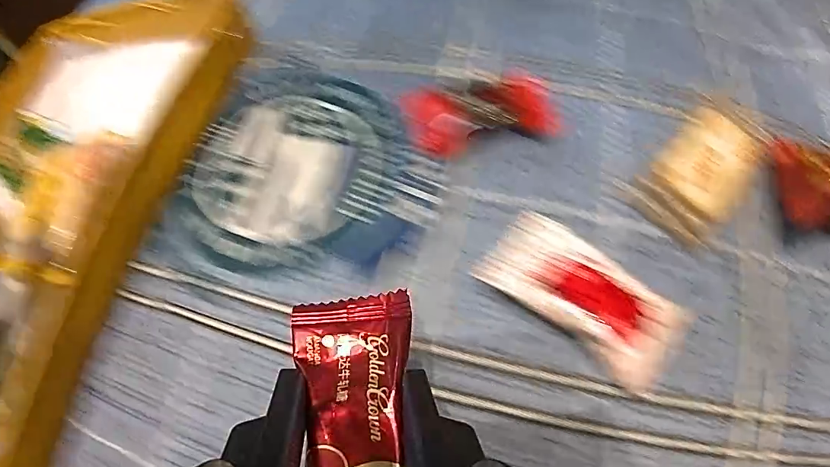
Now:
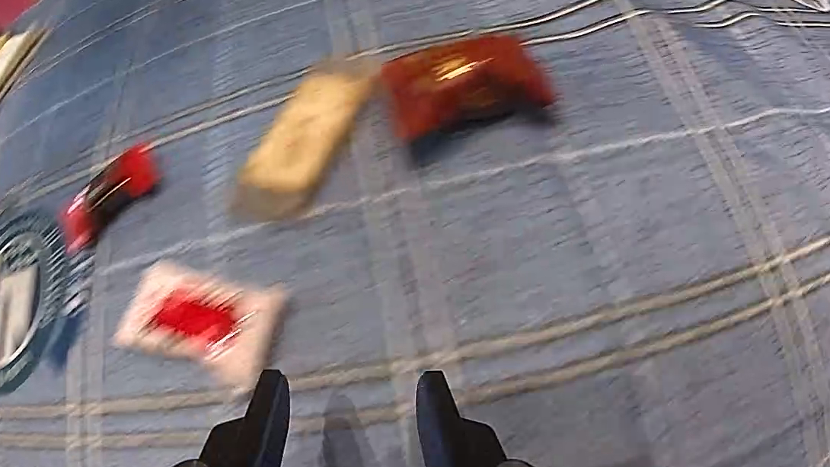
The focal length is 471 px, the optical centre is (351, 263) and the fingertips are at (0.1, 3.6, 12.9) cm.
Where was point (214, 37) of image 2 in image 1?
[588, 6]
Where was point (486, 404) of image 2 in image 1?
out of view
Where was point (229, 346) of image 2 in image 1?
[626, 342]
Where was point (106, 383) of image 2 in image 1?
[451, 321]
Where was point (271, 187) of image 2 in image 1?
[685, 201]
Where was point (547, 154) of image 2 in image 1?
out of view
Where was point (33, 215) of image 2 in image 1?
[351, 88]
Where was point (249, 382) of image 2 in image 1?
[636, 387]
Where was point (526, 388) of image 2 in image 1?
[811, 464]
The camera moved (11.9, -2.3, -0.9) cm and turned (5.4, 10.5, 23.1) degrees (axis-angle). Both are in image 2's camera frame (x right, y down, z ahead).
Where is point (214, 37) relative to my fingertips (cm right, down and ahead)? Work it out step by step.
Same point in image 1: (588, 6)
Lens distortion: too large to triangulate
Depth ≈ 26.1 cm
Right of the camera ≈ -8.6 cm
Down from the camera ≈ -14.1 cm
Offset = (right, down, depth) - fingertips = (-8.6, -14.1, 26.1) - (0.1, 3.6, 12.9) = (-8.7, -17.7, 13.2) cm
Would the fingertips close on that exact spot? no
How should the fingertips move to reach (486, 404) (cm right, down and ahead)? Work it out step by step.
Same point in image 1: out of view, so can't triangulate
Depth ≈ 14.4 cm
Right of the camera ≈ 4.4 cm
Down from the camera ≈ 4.6 cm
Offset = (right, down, depth) - fingertips = (4.4, 4.6, 14.4) - (0.1, 3.6, 12.9) = (4.3, 1.0, 1.5) cm
Would the fingertips close on that exact spot? maybe
